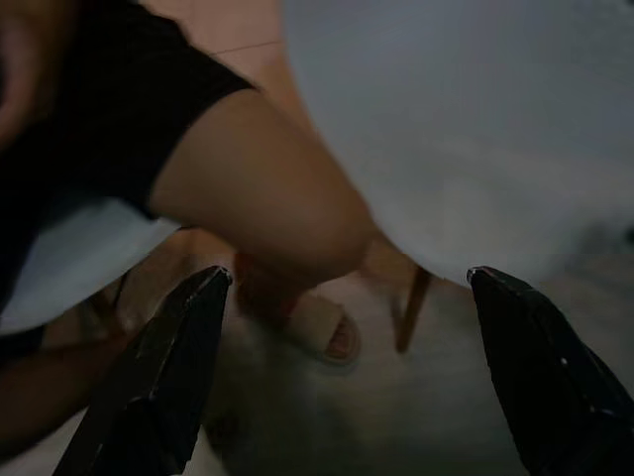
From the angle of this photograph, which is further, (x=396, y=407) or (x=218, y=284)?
(x=396, y=407)

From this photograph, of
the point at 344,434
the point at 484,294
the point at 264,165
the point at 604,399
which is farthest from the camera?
the point at 344,434

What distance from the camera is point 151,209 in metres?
0.435

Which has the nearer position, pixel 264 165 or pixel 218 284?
pixel 218 284

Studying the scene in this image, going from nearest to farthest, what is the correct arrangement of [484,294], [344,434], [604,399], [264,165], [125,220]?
1. [604,399]
2. [484,294]
3. [264,165]
4. [125,220]
5. [344,434]

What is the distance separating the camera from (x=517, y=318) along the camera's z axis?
0.084 m

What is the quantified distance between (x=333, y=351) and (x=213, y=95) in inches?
20.68

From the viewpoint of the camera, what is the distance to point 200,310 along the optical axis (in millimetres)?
89

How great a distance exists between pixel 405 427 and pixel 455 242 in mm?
508

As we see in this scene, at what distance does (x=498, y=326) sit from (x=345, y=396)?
29.34 inches

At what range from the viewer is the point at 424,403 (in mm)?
770

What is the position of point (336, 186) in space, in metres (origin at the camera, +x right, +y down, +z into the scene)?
(0.015, -0.044, 0.381)

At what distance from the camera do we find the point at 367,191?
0.441m

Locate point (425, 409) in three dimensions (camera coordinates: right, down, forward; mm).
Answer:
(200, 334, 768)

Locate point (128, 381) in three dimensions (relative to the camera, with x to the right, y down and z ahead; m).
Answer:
(-0.033, 0.025, 0.068)

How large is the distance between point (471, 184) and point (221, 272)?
0.387 metres

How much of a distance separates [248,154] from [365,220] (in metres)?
0.128

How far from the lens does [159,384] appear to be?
0.223 ft

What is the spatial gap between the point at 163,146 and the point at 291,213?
145 millimetres

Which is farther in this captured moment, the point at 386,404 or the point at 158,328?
the point at 386,404

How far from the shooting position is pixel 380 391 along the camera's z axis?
777 mm

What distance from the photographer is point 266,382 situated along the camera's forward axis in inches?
31.18

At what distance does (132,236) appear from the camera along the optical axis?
0.479 meters
